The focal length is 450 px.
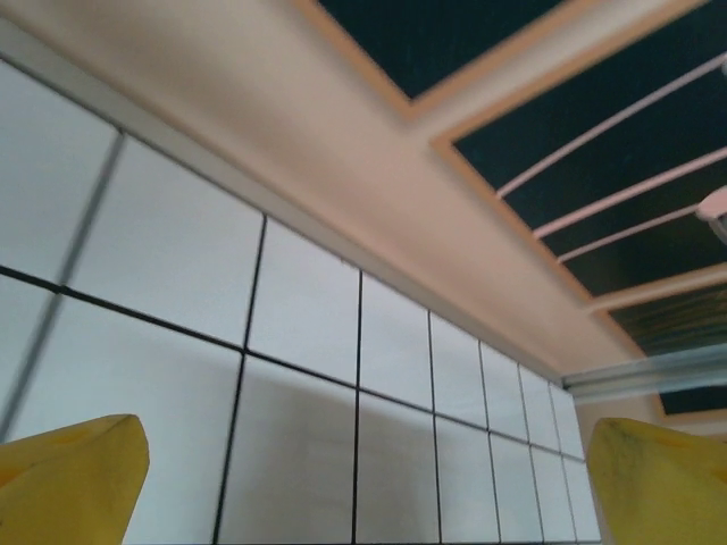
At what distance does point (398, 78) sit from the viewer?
26.5 centimetres

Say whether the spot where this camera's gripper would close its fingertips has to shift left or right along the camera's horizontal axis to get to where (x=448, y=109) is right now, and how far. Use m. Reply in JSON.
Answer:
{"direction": "right", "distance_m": 0.054}

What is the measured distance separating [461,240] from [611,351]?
0.392 metres

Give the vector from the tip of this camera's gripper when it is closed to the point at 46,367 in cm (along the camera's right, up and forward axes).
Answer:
(-13.3, -0.4, 9.2)

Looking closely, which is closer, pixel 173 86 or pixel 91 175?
pixel 91 175

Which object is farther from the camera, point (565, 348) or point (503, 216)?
point (565, 348)

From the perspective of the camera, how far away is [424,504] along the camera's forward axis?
344mm

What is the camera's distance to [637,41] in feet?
0.801

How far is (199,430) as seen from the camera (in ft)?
0.747

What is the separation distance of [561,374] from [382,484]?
1.594ft

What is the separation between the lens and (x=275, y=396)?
0.885 feet

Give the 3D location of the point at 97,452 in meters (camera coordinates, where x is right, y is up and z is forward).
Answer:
(-0.046, -0.031, 0.077)

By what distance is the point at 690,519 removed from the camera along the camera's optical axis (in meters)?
0.068

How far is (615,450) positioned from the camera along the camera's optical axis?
3.38 inches

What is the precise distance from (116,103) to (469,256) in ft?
1.011

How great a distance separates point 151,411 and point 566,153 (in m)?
0.306

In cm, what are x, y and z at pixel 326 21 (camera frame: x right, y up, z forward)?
(-1.8, 13.4, 23.5)

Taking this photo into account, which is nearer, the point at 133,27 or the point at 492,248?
the point at 133,27

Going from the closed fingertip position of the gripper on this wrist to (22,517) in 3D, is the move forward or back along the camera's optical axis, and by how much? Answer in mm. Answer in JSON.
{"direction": "back", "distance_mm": 32}

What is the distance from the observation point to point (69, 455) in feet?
0.235

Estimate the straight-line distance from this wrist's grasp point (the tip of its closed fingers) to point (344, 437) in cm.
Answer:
22.2

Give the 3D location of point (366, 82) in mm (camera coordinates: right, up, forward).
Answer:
(3, 115, 266)

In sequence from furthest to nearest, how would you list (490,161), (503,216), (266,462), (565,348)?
(565,348)
(503,216)
(490,161)
(266,462)

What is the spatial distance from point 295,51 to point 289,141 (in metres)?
0.065

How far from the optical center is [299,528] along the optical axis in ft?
0.832

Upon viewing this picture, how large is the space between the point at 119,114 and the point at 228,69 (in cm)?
6.6

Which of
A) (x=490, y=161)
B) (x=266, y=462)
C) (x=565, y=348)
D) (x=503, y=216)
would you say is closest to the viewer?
(x=266, y=462)
